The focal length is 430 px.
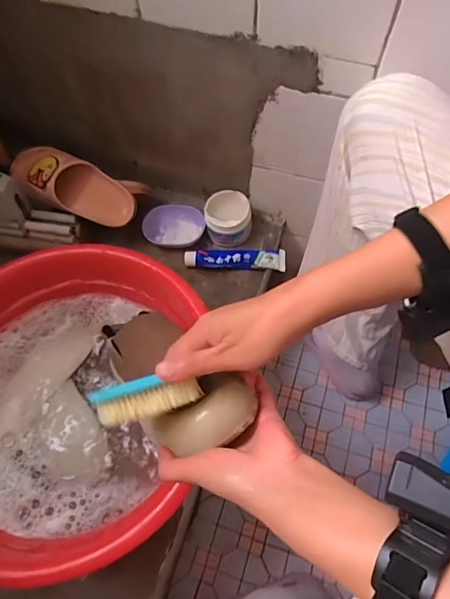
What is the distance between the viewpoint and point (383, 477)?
73.2 cm

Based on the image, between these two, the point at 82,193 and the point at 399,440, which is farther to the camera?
the point at 399,440

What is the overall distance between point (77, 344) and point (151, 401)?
29.7cm

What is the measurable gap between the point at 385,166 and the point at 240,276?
0.311 meters

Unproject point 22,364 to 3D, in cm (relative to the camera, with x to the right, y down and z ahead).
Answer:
(-28.4, 9.1, 60.7)

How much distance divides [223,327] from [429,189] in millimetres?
264

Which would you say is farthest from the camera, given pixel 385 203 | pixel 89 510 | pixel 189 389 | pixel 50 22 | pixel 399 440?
pixel 399 440

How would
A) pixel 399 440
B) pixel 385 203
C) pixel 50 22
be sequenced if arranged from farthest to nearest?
pixel 399 440
pixel 50 22
pixel 385 203

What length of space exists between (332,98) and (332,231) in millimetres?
166

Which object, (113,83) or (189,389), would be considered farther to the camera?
(113,83)

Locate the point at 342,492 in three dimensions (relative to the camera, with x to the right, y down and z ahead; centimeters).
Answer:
(8.6, 14.2, 32.0)

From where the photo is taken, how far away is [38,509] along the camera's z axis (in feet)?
1.700

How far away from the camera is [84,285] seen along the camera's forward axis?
2.123 ft

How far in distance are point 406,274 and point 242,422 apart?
0.623ft

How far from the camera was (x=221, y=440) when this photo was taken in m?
0.386

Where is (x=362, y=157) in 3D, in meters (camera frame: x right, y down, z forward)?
(0.151, -0.156, 0.475)

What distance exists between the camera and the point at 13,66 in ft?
2.158

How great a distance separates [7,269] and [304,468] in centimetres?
48.0

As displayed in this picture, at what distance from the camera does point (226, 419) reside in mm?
390

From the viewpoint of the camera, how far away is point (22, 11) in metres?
0.579

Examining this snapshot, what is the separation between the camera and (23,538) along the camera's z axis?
19.40 inches

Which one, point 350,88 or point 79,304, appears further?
point 79,304

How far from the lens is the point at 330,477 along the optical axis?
1.088 feet
